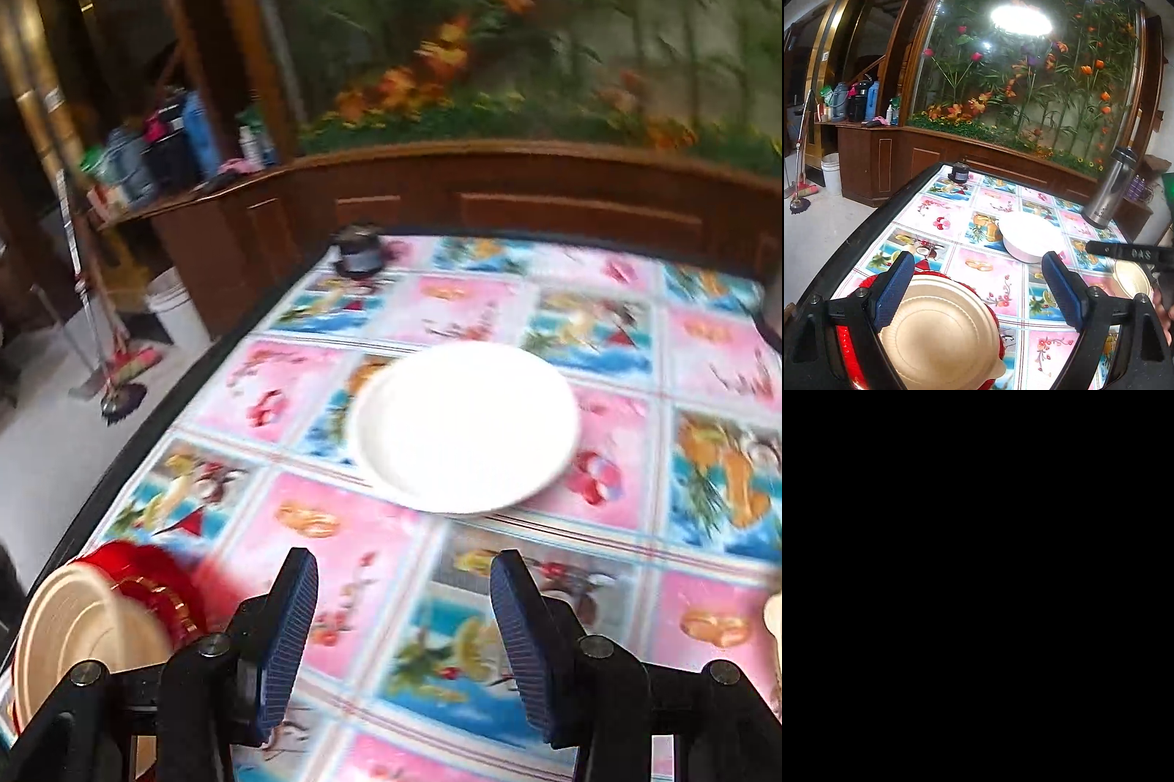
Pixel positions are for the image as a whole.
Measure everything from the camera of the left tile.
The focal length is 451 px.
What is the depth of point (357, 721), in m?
0.22
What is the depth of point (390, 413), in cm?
32.7
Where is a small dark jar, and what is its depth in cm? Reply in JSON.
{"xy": [361, 251], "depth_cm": 51.0}
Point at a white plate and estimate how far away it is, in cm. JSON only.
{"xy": [464, 427], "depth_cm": 34.6}
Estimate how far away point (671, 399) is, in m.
0.33
